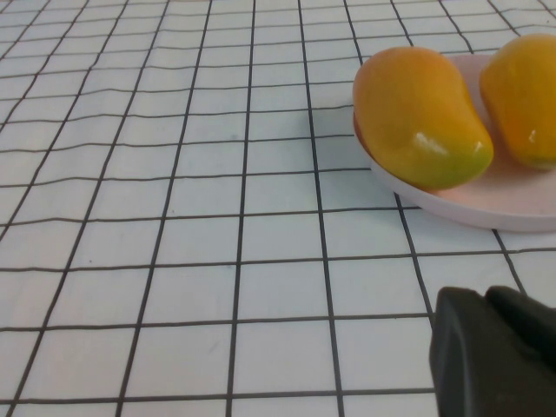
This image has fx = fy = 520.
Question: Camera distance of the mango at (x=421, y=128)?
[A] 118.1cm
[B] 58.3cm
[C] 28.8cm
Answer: C

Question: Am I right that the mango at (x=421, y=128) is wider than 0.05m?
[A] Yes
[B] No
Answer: A

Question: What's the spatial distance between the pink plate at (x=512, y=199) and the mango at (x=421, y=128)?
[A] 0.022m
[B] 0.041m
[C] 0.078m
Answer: C

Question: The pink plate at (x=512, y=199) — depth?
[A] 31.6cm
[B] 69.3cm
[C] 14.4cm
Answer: A

